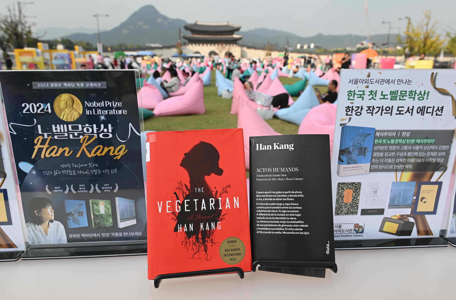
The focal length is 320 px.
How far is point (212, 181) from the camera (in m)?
0.468
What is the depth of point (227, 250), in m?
0.467
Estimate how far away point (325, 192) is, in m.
0.477
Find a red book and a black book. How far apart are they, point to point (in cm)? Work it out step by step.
Red book: at (196, 202), depth ~ 46.6 cm
Black book: at (291, 204), depth ~ 47.1 cm
Gap in the image plane ~ 14.0 cm
Depth gap = 47.1 - 46.6 = 0.5 cm
Total distance = sqrt(gap in the image plane**2 + depth gap**2) = sqrt(14.0**2 + 0.5**2) = 14.0 cm
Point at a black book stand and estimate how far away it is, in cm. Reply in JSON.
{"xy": [198, 274], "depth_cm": 45.5}
